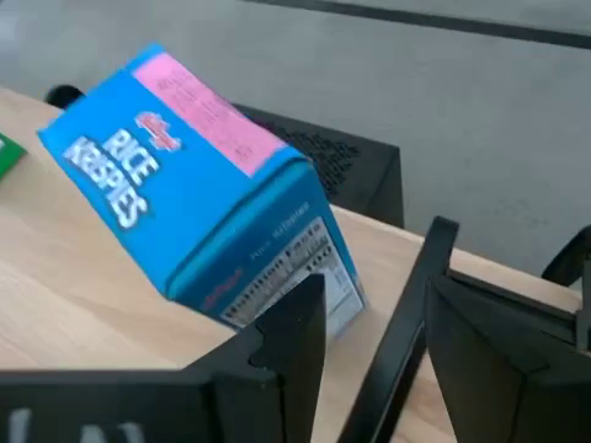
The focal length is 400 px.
[request] Can you measure the blue box @ [200, 185] to the spot at [384, 25]?
[reply] About 183.9 cm.
[request] Can you measure the spot at [397, 363] to the spot at [566, 351]?
[reply] About 9.8 cm.
[request] Can you measure the spot at [276, 92] to the spot at [155, 143]?
[reply] About 164.2 cm.
[request] Can you measure the spot at [24, 99] to the spot at [489, 323]?
[reply] About 38.4 cm.
[request] Is the spot at [276, 92] or is the spot at [155, 143] the farther one from the camera?
[reply] The spot at [276, 92].
